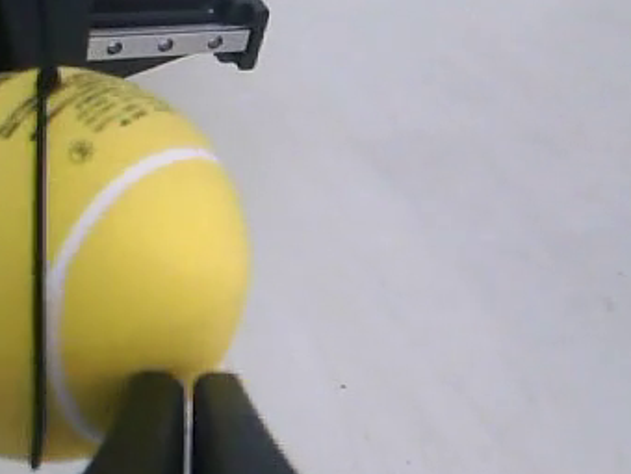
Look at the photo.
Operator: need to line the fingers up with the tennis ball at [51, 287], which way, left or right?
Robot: Pretty sure it's left.
